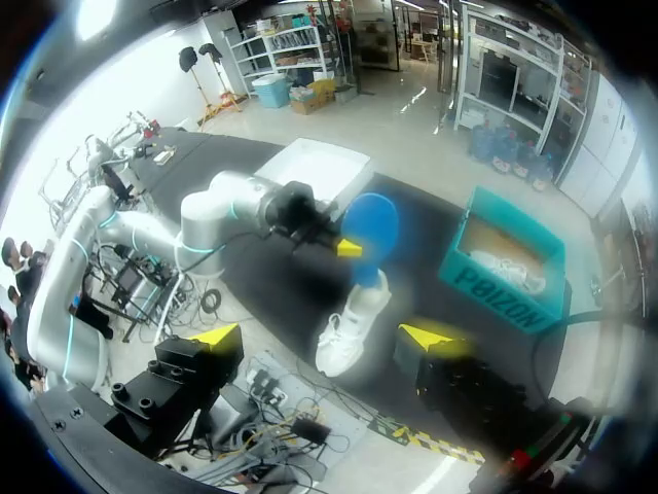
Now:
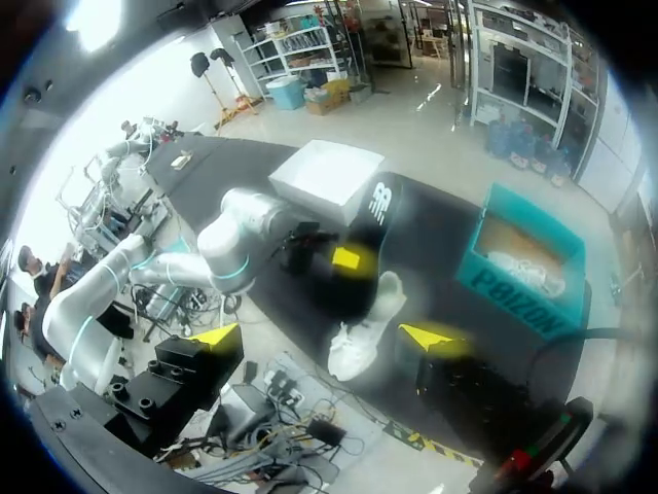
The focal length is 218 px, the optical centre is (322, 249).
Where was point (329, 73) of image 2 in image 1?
[316, 73]
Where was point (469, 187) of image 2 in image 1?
[450, 190]
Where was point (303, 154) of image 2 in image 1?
[289, 153]
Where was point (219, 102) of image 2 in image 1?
[204, 98]
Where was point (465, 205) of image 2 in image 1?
[447, 206]
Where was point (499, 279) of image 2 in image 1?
[481, 277]
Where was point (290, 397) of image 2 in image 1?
[273, 396]
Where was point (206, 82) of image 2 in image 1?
[192, 77]
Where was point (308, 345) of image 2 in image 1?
[295, 342]
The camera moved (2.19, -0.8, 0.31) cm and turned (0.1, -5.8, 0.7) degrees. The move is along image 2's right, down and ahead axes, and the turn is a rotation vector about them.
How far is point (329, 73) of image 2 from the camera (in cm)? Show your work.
Match in image 1: (316, 73)
Lens distortion: too large to triangulate
Depth ≈ 267.9 cm
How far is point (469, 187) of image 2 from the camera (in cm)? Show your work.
Match in image 1: (450, 190)
Lens distortion: too large to triangulate
Depth ≈ 155.6 cm
